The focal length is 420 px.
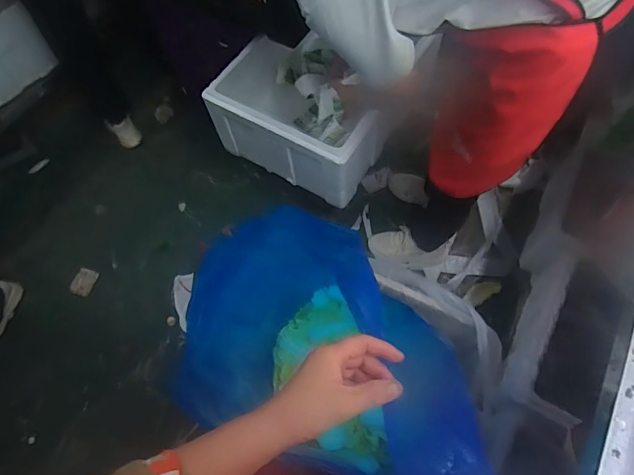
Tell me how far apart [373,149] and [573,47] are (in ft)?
1.972

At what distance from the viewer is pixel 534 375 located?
796 millimetres

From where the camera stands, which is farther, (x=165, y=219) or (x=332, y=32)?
(x=165, y=219)

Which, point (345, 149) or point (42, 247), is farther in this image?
point (42, 247)

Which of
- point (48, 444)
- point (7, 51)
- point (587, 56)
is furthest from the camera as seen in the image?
point (7, 51)

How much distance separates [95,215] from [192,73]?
632mm

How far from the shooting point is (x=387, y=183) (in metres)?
1.511

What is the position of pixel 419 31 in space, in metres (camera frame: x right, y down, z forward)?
(0.161, -0.324, 0.667)

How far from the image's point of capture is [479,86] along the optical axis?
2.326 feet

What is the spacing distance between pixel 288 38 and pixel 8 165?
118.4 centimetres

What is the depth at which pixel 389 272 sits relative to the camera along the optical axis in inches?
41.41

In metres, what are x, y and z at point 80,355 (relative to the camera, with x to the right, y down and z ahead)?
(-0.717, 0.358, 1.284)

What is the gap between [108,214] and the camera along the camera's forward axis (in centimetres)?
157.4

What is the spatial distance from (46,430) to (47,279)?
50.0cm

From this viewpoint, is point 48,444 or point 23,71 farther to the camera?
point 23,71

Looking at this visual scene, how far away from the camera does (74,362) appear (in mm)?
1276

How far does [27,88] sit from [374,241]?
1332 millimetres

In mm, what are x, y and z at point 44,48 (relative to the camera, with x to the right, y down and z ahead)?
(-958, -664, 1488)

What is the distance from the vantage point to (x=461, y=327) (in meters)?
1.002

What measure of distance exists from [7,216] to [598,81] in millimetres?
1978

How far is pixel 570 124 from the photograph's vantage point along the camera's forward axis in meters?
1.305

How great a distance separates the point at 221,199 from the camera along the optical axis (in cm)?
151.9

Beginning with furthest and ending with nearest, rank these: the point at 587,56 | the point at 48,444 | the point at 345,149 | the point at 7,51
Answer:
1. the point at 7,51
2. the point at 48,444
3. the point at 345,149
4. the point at 587,56
